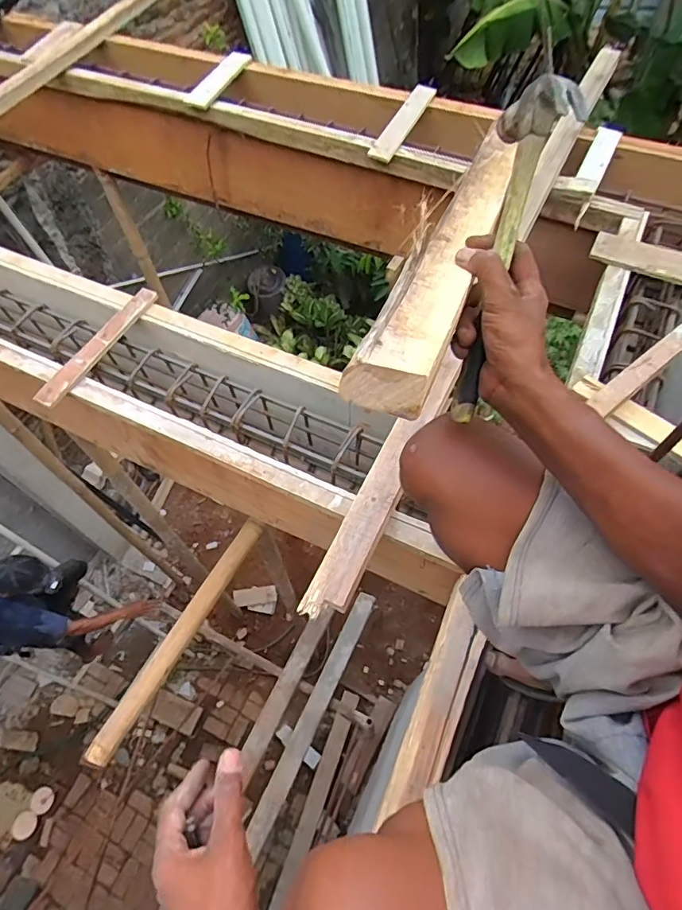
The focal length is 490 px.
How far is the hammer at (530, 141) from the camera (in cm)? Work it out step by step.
Edge pixels: (574, 84), (449, 414)
Actual span parallel to the image plane ≈ 31.1 cm
Span in pixels = √((574 - 449)² + (414 - 84)²) = 353 px
Depth = focal length · actual span / span in pixels = 490 · 31.1 / 353 = 43.2 cm
